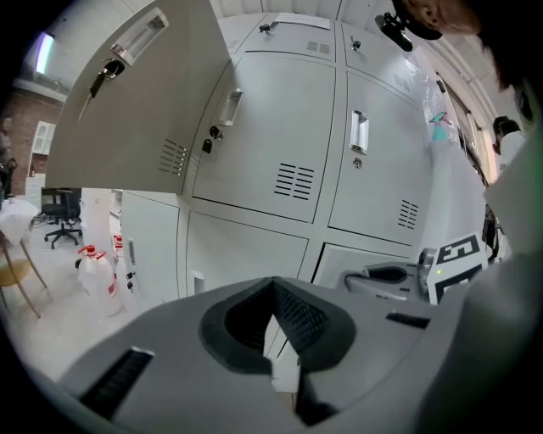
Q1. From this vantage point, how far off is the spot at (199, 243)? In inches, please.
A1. approximately 10.1 in

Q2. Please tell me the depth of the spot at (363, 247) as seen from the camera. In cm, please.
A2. approximately 23.3 cm

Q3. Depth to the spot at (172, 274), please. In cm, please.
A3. approximately 26.9 cm

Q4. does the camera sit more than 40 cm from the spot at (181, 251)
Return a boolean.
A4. false

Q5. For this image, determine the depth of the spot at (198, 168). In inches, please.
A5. approximately 9.6 in

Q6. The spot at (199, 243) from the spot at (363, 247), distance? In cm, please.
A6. approximately 35.3 cm

